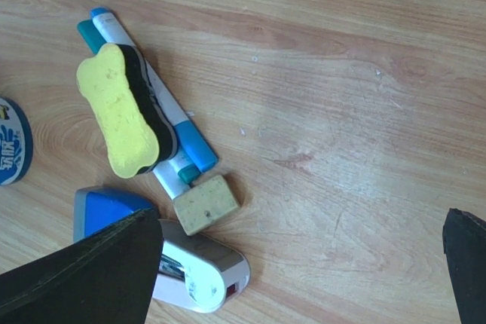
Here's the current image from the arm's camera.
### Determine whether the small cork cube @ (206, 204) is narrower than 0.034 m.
Yes

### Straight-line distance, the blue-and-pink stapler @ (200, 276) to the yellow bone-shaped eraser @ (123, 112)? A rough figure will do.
Approximately 0.10 m

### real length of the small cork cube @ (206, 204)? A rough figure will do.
Approximately 0.03 m

